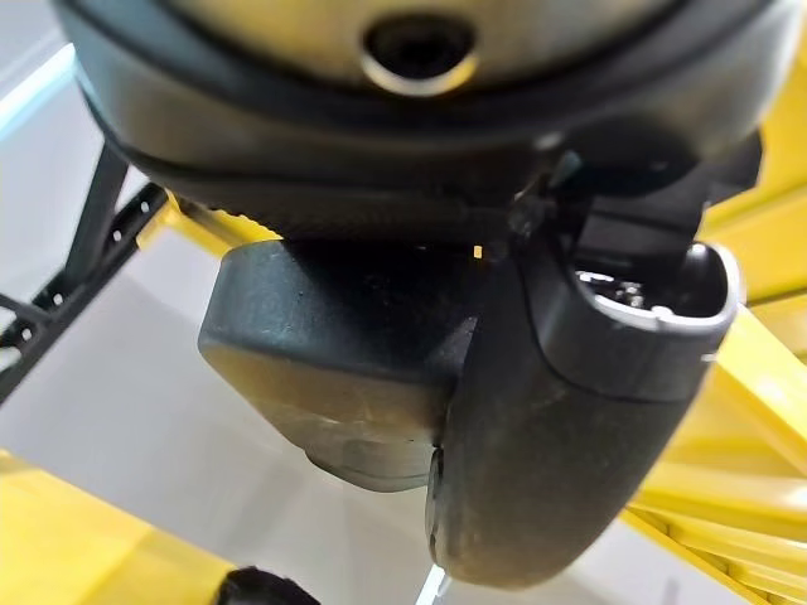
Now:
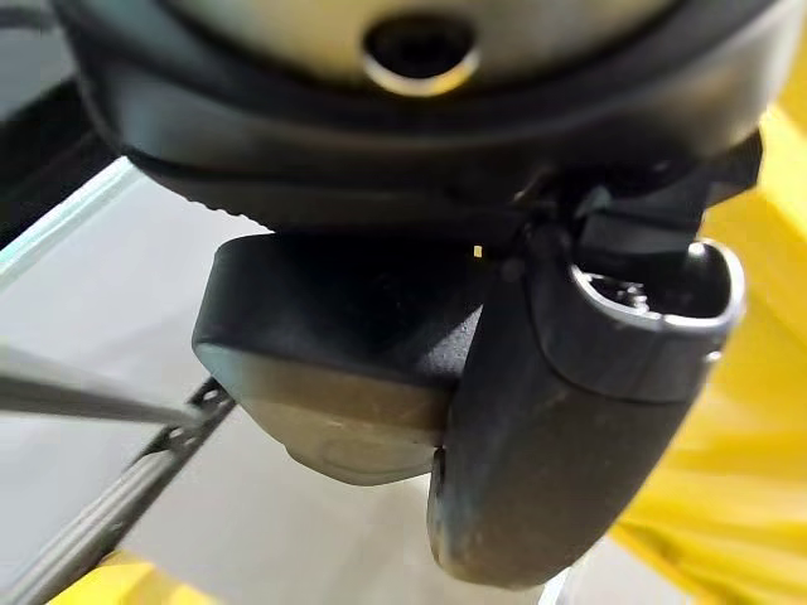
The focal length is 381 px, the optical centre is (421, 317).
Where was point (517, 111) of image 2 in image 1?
on the gripper
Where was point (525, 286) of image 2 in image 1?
on the gripper
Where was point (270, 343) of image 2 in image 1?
moved
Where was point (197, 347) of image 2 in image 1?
on the gripper
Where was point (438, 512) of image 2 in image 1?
on the gripper
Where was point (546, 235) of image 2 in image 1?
on the gripper
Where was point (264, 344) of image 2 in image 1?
moved
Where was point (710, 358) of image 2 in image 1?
on the gripper
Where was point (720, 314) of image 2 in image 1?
on the gripper
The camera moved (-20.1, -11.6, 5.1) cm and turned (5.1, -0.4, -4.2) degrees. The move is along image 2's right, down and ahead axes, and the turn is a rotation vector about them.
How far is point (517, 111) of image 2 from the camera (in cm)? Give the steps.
Same point in image 1: it moves with the camera, so can't triangulate
Depth by eye ≈ 4.8 cm
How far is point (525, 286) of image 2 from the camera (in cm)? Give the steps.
Same point in image 1: it moves with the camera, so can't triangulate
Depth by eye ≈ 6.3 cm
